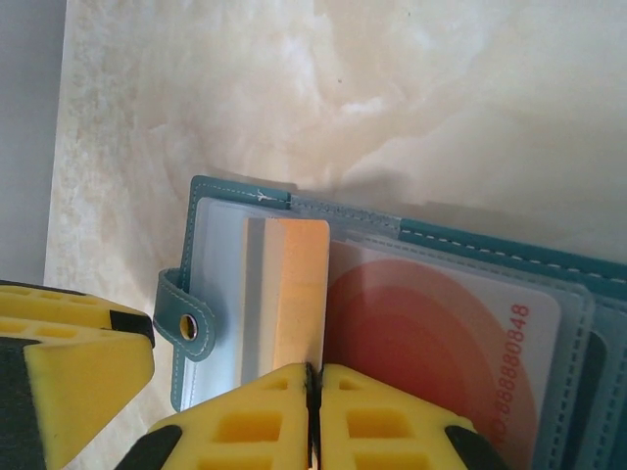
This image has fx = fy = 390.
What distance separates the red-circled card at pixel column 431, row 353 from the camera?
It's roughly 8.4 cm from the lens.

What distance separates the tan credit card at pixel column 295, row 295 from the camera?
It's roughly 9.8 cm from the lens.

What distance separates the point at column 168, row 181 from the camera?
It's roughly 18.6 cm from the lens.

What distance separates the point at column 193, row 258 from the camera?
It's roughly 15.2 cm from the lens.

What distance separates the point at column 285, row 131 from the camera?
It's roughly 12.5 cm from the lens.

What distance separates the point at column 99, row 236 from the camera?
It's roughly 26.1 cm from the lens.

